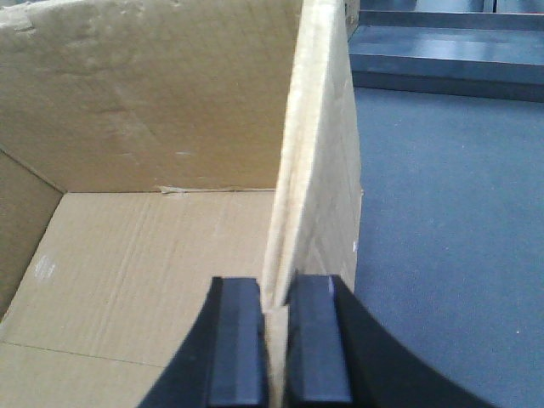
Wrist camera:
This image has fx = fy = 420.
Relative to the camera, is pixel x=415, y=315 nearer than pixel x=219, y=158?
No

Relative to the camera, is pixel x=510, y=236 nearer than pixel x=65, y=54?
No

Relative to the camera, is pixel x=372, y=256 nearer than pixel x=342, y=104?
No

